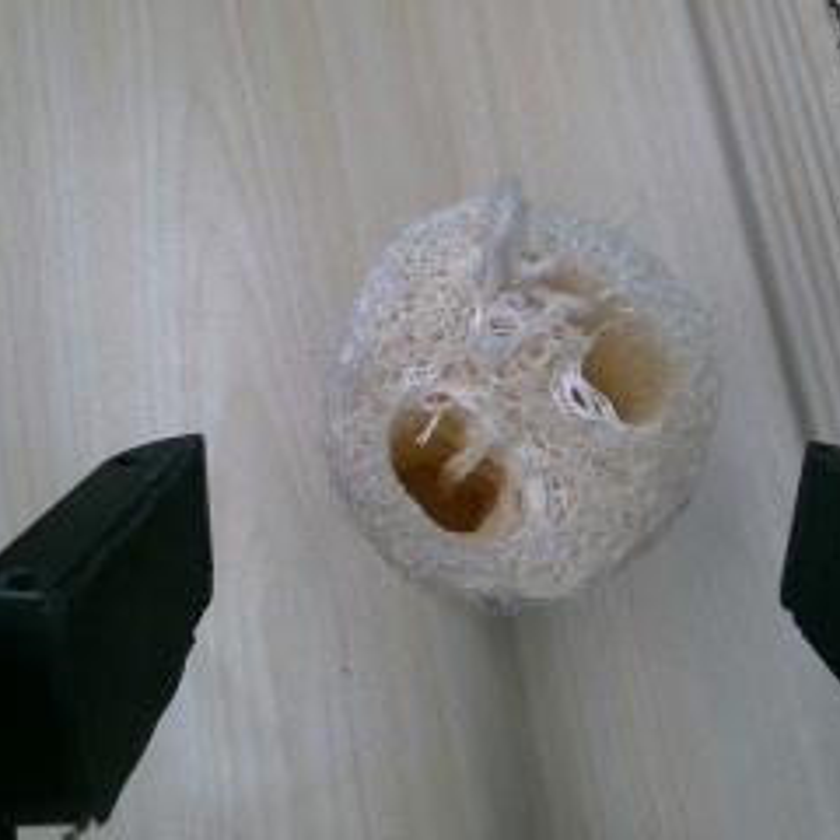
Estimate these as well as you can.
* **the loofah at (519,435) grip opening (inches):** 2.2
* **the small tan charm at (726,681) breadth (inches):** Small tan charm not visible.
